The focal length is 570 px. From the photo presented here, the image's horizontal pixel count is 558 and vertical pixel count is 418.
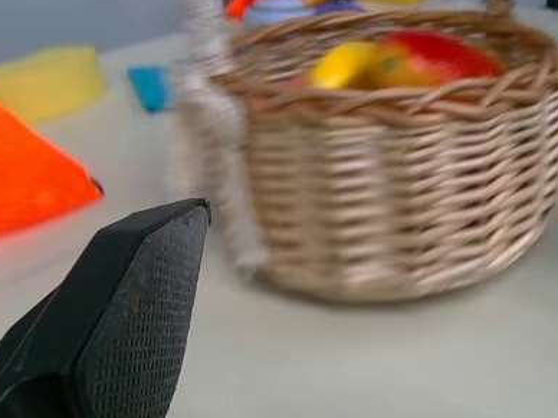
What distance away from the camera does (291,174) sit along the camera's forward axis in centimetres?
21.4

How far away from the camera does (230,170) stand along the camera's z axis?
8.75 inches

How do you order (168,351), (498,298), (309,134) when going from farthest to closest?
(498,298), (309,134), (168,351)

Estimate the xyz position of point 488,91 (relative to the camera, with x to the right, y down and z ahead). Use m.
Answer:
(0.082, -0.047, 0.215)

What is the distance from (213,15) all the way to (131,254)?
0.490ft

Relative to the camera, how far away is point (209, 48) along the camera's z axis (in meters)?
0.209

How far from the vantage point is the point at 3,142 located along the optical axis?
0.409 meters

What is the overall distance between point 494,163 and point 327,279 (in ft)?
0.271

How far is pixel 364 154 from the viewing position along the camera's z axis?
20.4 cm

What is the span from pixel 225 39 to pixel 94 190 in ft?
0.744

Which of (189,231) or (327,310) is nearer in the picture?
(189,231)

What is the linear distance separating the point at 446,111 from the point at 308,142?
0.170ft

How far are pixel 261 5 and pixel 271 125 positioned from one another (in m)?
0.526

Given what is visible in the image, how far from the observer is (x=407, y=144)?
0.204 metres

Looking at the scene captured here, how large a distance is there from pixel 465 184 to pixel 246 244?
9.1 centimetres

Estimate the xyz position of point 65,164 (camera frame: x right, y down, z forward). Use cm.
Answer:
(-14.6, -3.1, 40.9)

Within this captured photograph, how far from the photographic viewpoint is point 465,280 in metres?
0.244

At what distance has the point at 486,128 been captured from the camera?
0.702 ft

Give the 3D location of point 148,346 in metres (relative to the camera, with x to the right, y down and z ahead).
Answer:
(-0.017, 0.018, 0.078)

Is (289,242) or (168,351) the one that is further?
(289,242)

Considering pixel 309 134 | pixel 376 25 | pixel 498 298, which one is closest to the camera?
pixel 309 134

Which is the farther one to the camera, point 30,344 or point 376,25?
point 376,25

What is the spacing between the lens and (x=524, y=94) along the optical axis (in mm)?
220
